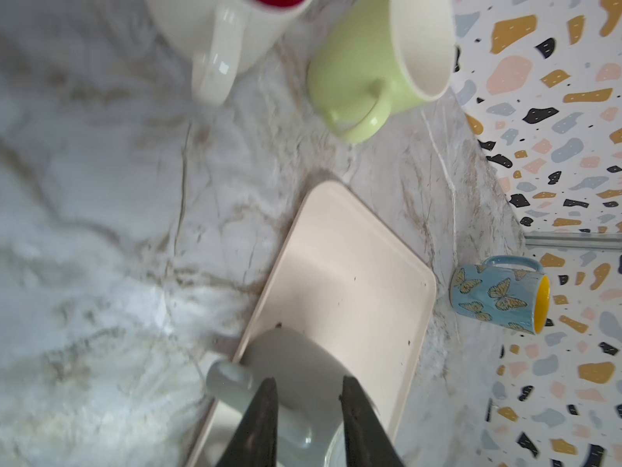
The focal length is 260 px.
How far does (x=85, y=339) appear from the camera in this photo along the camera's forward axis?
16.1cm

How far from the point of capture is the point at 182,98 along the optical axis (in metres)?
0.188

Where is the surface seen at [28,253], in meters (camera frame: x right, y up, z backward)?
(-0.156, -0.010, -0.146)

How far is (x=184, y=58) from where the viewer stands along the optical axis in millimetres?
186

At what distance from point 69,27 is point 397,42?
7.51 inches

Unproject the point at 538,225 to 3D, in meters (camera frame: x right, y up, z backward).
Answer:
(0.597, 0.019, -0.681)

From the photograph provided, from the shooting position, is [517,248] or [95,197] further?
[517,248]

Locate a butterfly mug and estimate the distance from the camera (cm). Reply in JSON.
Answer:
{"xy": [497, 295], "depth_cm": 38.2}

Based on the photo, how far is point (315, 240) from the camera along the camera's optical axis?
25.9 centimetres

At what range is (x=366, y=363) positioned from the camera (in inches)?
12.46

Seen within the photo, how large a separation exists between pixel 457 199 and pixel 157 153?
440 mm

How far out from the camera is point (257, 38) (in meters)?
0.151

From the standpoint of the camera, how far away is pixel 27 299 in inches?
5.73

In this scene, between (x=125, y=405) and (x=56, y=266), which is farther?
(x=125, y=405)

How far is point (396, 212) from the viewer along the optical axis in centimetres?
34.3

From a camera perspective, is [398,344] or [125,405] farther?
[398,344]

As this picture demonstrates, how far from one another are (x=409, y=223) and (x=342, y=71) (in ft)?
0.726
